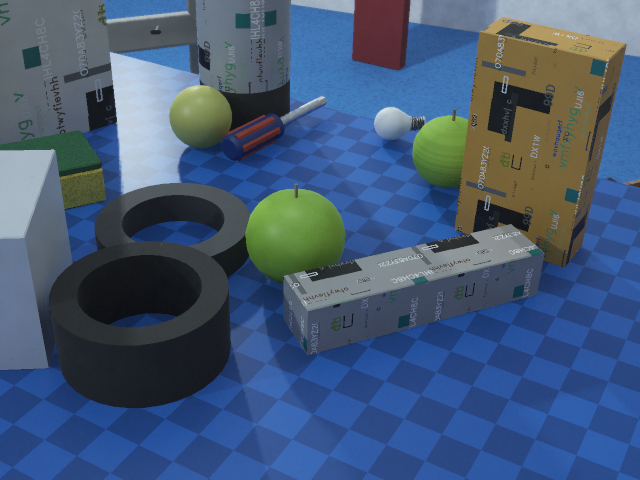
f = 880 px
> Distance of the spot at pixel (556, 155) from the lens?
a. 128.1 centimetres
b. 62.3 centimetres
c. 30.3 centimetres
b
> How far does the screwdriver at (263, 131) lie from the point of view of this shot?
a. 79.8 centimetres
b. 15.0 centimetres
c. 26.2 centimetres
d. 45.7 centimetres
a
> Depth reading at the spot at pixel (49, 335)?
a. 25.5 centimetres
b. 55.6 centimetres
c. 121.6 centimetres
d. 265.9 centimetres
b
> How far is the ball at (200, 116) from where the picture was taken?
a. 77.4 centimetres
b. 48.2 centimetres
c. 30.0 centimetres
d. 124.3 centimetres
a
